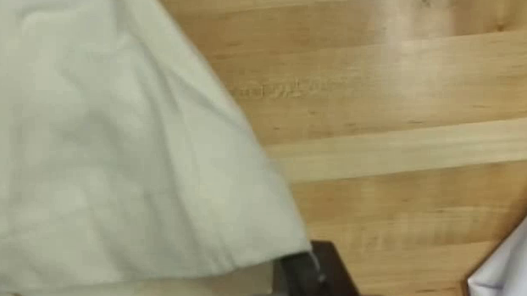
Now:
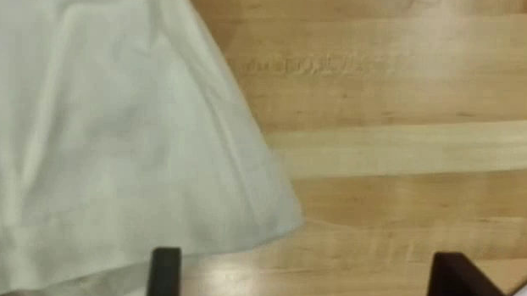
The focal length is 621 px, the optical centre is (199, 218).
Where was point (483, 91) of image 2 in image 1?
[428, 101]
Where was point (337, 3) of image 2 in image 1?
[301, 38]
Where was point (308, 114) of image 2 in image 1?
[285, 130]
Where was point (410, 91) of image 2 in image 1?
[367, 105]
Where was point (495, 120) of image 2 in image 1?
[440, 125]
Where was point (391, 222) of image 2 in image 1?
[362, 217]
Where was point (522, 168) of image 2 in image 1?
[467, 164]
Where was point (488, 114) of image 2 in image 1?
[434, 120]
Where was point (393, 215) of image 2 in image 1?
[363, 211]
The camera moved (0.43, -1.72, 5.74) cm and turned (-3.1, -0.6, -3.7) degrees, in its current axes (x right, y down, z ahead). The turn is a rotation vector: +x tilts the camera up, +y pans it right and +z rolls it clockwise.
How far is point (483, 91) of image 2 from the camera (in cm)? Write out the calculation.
Same point in image 1: (428, 101)
Lens distortion: small
With the camera's turn undone = (428, 101) rotated by (3.1, 0.6, 3.7) degrees = (446, 81)
Parallax in x = 446 - 483 = -37 px
Pixels from centre = 446 - 199 = 247 px
Depth = (focal length * move right - pixels from centre * move ahead) / parallax = (621 * 0.43 - 247 * 5.74) / (-37) = (267.03 - 1417.78) / (-37) = -1150.75 / (-37) = 31.1 cm
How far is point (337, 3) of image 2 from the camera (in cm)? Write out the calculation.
Same point in image 1: (301, 38)
Lens distortion: small
With the camera's turn undone = (301, 38) rotated by (3.1, 0.6, 3.7) degrees = (322, 8)
Parallax in x = 322 - 337 = -15 px
Pixels from centre = 322 - 199 = 123 px
Depth = (focal length * move right - pixels from centre * move ahead) / parallax = (621 * 0.43 - 123 * 5.74) / (-15) = (267.03 - 706.02) / (-15) = -438.99 / (-15) = 29.3 cm
